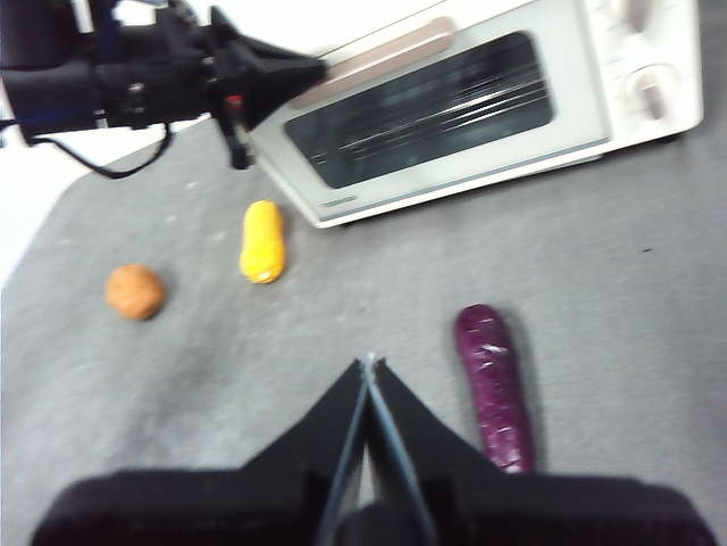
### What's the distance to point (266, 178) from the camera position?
0.715 meters

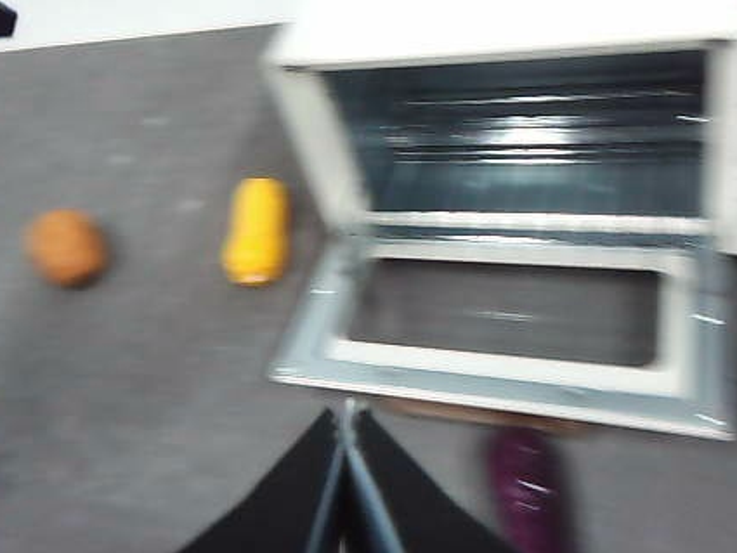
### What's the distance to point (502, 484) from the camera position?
0.466 meters

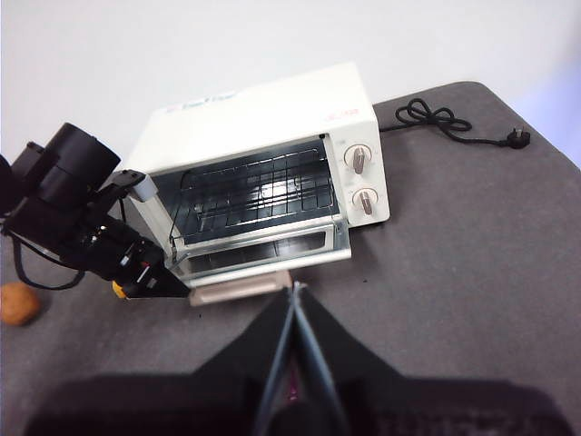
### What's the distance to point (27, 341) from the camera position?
0.637 meters

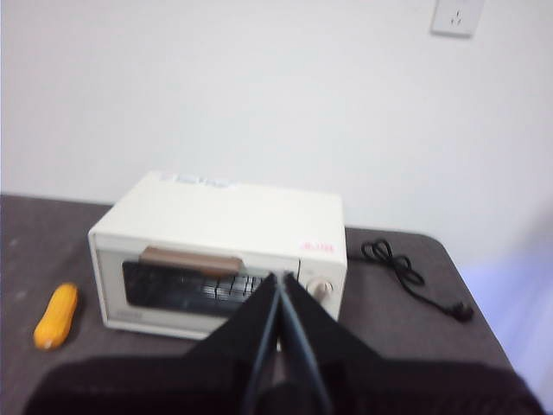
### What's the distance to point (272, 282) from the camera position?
0.119 meters

